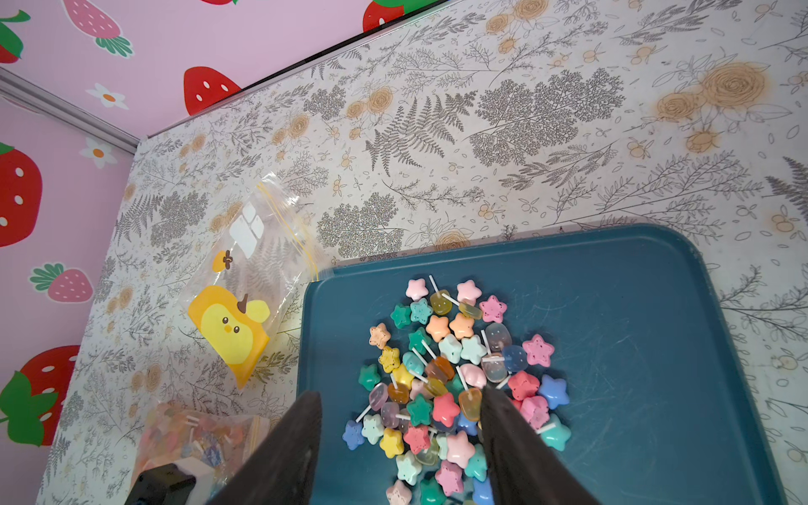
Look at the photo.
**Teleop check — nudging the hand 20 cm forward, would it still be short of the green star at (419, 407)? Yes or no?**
No

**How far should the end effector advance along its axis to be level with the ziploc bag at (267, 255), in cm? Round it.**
30 cm

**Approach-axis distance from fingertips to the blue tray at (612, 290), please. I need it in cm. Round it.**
14 cm

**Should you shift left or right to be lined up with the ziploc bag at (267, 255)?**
Left

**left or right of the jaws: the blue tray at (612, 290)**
Right

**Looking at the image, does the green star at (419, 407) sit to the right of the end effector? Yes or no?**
Yes

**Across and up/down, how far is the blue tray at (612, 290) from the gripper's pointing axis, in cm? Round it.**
18 cm to the right; 5 cm down

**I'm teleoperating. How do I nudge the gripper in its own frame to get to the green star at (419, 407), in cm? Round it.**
2 cm to the right; 14 cm down; 10 cm forward

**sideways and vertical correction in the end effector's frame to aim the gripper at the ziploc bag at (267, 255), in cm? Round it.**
20 cm to the left; 11 cm down

